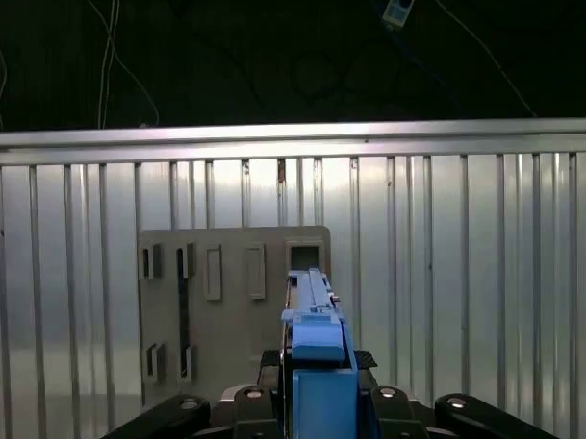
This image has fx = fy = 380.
In this image, the depth of the disk at pixel (313, 304) is roughly eighteen centimetres.
Looking through the camera, the spot at pixel (492, 37) is about one hundred twenty-two centimetres away.
As for the spot at pixel (104, 176) and the spot at pixel (135, 107), the farther away is the spot at pixel (135, 107).
In the comparison between the spot at pixel (91, 14) and the spot at pixel (350, 168), the closer to the camera is the spot at pixel (350, 168).
The distance separating the disk at pixel (313, 304) and the spot at pixel (350, 168) is roughly twenty-six centimetres.
The camera depth at the spot at pixel (10, 275) is forty-two centimetres.
